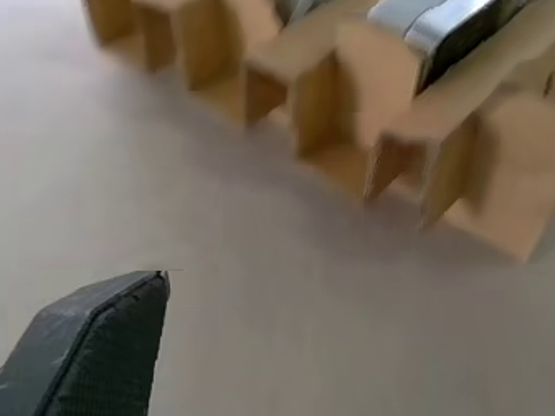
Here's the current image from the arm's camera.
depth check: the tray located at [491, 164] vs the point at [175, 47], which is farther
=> The point at [175, 47]
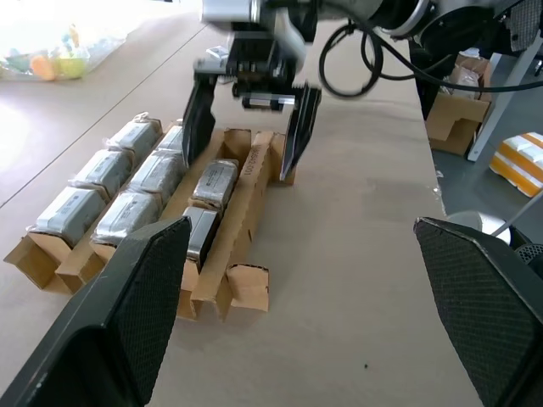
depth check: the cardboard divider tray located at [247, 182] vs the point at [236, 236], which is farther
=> The cardboard divider tray located at [247, 182]
